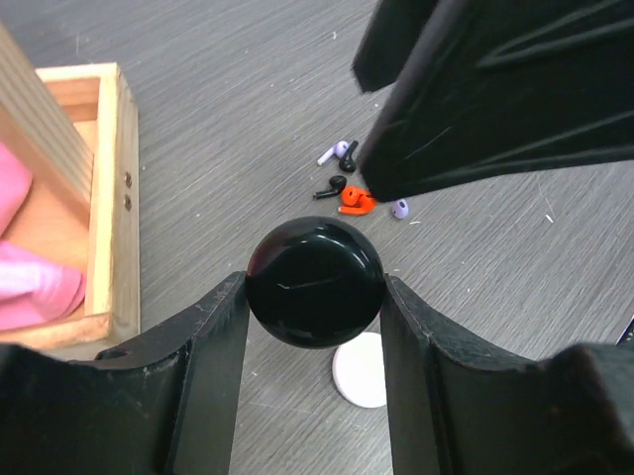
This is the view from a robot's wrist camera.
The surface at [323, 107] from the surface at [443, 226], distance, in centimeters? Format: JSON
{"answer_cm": 16.6}
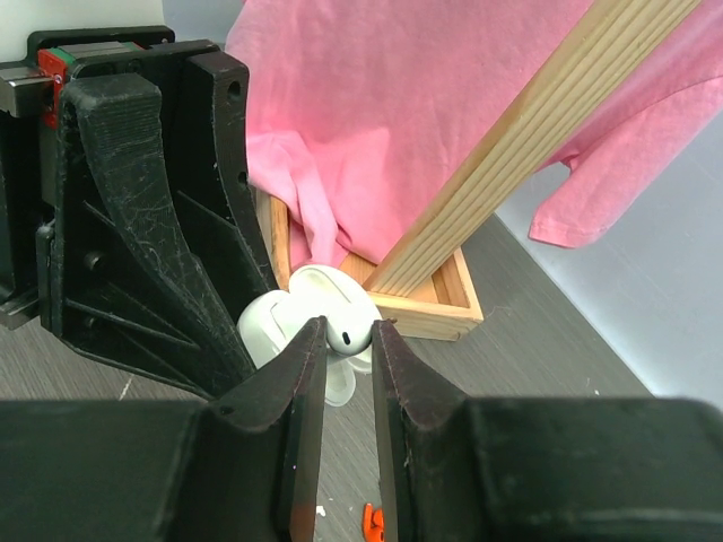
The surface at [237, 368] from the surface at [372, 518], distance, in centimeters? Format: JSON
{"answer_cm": 26.7}
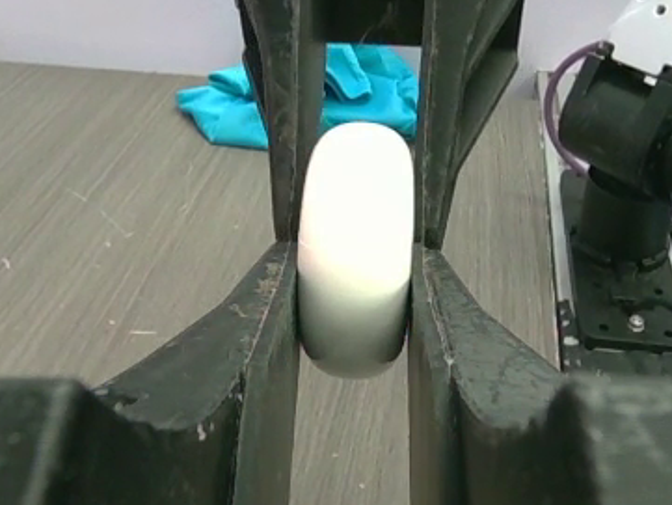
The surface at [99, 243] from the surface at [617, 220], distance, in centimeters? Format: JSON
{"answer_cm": 37.6}
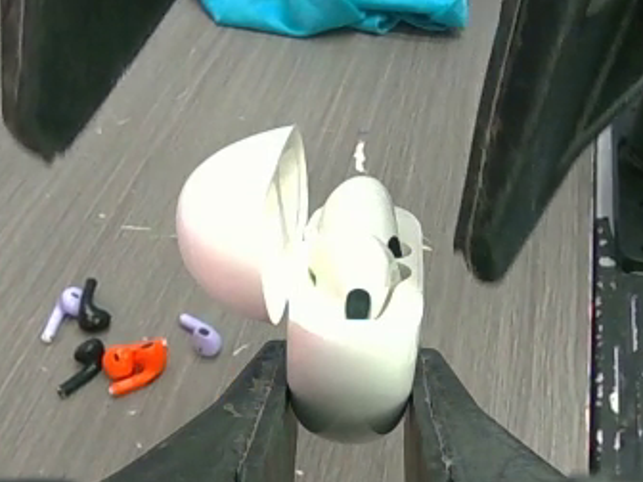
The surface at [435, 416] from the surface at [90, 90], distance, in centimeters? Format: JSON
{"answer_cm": 9.1}
